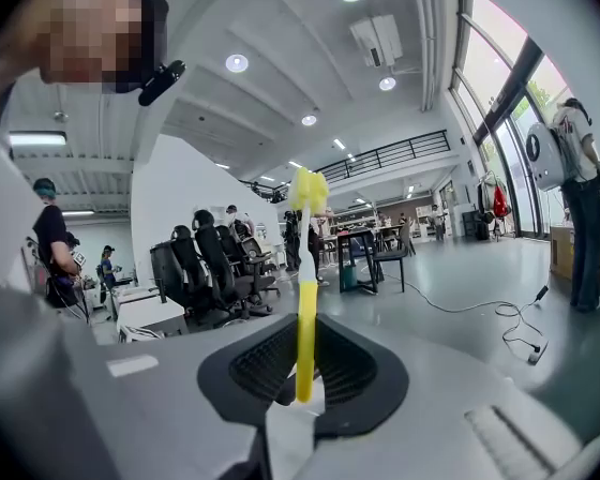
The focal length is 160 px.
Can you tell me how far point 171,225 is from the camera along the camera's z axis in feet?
8.621

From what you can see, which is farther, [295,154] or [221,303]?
[295,154]

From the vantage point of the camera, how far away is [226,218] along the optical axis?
12.395 ft

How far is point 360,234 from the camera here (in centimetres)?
176.7

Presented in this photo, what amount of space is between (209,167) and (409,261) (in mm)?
5059

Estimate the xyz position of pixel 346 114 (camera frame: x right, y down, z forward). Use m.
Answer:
(1.697, -4.710, 4.924)

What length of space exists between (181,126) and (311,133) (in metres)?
5.165

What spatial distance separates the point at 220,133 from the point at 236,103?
5.323 ft

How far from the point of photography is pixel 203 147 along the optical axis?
6.107 metres

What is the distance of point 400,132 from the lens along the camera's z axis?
4280mm

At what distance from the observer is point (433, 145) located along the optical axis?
12.273 ft

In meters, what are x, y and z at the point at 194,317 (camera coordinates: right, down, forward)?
(-1.287, 0.945, 1.675)

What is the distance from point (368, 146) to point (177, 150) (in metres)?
5.892

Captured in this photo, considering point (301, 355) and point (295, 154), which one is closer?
point (301, 355)

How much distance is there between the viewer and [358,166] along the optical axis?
5576 mm

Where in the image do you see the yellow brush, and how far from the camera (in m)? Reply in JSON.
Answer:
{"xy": [305, 318], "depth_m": 0.106}

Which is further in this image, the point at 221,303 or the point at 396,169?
the point at 396,169

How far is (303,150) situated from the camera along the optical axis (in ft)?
20.848
